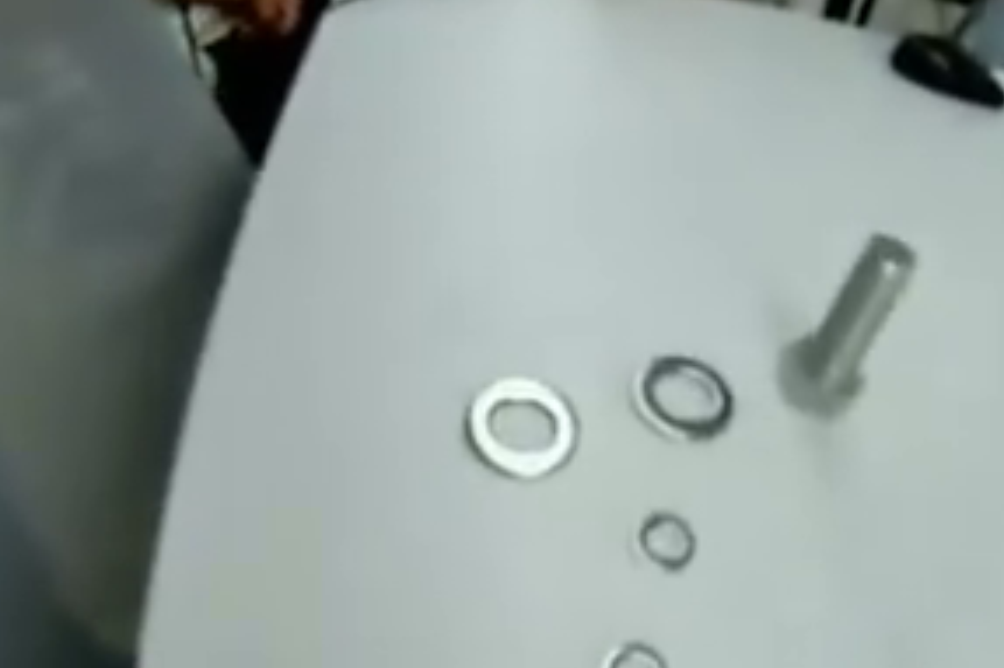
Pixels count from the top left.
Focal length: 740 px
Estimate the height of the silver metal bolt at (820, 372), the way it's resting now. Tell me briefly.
Its top is 2.6 inches up.

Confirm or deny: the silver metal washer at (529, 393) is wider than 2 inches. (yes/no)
No.

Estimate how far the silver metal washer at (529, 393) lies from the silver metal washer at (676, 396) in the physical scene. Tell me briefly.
~2.0 inches

